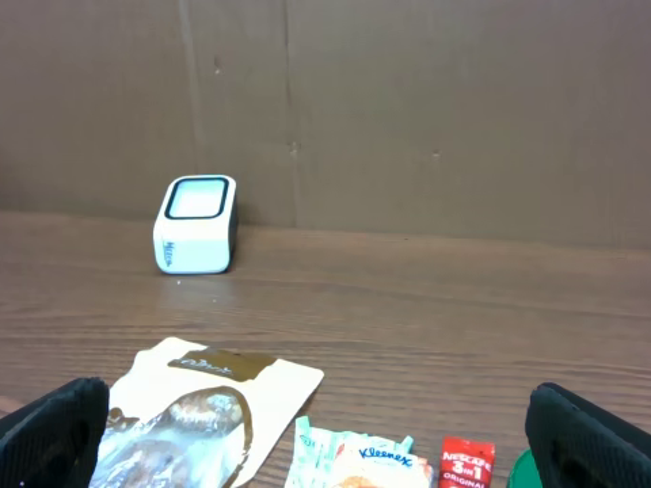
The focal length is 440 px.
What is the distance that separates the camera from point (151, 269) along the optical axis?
541 millimetres

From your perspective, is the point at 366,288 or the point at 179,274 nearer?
the point at 366,288

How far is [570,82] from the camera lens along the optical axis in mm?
503

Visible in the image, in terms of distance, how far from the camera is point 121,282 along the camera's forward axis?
1.685 ft

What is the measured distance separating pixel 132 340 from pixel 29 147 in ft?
1.58

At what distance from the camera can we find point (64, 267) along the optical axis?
21.60 inches

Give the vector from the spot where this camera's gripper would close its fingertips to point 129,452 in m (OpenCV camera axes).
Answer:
(-0.133, 0.109, 0.204)

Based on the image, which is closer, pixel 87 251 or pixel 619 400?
pixel 619 400

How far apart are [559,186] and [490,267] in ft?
0.47

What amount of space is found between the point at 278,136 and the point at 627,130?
426 mm

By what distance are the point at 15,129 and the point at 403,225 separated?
0.63 m

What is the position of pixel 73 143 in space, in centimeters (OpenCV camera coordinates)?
(-39.4, -15.8, 67.9)

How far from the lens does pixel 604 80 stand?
49.6 centimetres

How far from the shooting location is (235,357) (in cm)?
38.5

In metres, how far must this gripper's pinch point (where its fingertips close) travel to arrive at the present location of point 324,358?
0.30

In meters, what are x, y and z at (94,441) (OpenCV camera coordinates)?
(-0.049, 0.042, 0.091)

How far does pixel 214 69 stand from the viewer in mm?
584

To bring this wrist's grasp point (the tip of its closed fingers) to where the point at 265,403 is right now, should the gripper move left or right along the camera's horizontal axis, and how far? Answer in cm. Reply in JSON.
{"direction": "left", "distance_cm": 4.5}

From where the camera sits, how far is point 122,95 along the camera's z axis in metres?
0.63

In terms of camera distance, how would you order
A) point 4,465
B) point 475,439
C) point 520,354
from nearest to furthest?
1. point 4,465
2. point 475,439
3. point 520,354

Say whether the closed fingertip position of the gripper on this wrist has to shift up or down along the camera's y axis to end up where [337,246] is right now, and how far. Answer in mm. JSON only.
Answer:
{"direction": "up", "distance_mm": 32}

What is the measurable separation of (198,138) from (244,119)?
79 millimetres

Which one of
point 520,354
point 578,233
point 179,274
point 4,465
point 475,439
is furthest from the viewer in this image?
point 578,233

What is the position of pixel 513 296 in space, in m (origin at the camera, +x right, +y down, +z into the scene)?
(0.200, 0.056, 0.471)

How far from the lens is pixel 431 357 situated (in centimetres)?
38.4

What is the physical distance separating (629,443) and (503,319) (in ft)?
1.28

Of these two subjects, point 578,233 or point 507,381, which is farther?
point 578,233
